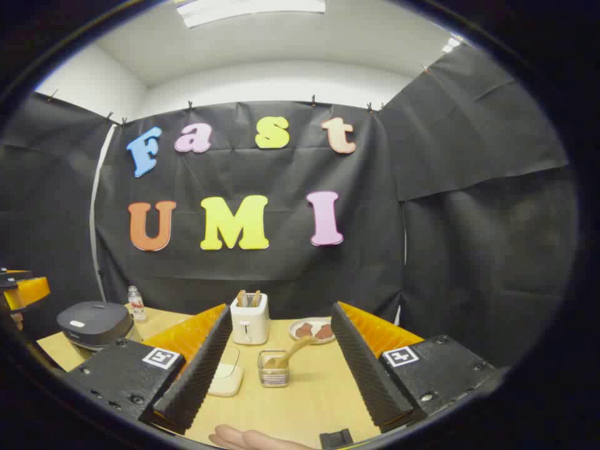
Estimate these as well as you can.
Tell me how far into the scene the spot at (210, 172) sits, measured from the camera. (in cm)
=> approximately 100.7 centimeters
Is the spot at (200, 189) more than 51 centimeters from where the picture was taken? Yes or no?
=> yes
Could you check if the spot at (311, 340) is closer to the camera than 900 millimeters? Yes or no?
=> yes
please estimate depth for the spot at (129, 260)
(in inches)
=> approximately 32.5 inches
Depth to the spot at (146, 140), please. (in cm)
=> approximately 93.1 centimeters
